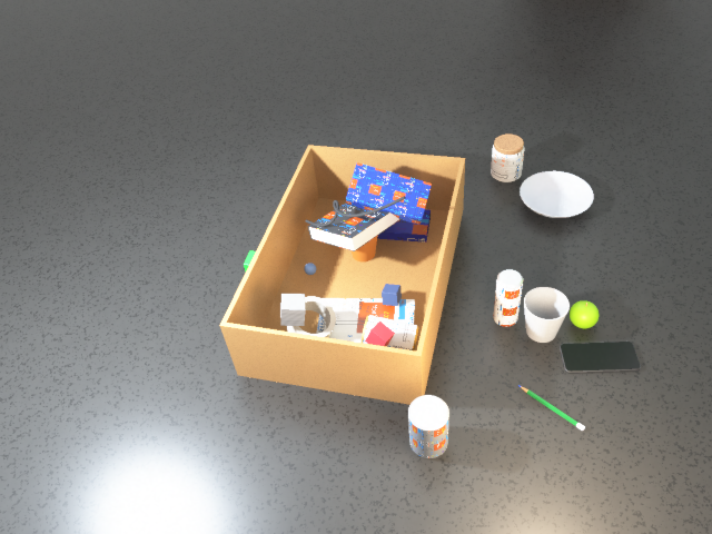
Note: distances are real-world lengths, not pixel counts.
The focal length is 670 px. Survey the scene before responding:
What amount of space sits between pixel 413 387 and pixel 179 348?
546 millimetres

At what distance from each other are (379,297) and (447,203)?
34.2 centimetres

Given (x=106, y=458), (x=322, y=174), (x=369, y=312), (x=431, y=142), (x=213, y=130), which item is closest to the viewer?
(x=106, y=458)

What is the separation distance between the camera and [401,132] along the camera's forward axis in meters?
1.998

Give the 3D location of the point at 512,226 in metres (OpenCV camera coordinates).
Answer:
(0.394, -0.102, 1.679)

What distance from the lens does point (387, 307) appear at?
1.497 m

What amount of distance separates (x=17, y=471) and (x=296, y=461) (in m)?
0.556

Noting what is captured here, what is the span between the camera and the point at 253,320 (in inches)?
57.13

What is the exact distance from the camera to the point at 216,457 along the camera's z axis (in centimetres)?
129.8

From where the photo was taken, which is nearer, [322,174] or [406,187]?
[406,187]

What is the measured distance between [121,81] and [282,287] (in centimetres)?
122.0

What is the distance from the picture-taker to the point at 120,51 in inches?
98.78

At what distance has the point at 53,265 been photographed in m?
1.718

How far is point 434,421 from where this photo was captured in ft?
3.905

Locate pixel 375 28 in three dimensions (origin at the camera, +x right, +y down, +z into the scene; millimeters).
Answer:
(72, -886, 2472)

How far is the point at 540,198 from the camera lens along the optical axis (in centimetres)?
173.7

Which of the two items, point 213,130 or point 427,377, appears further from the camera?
point 213,130
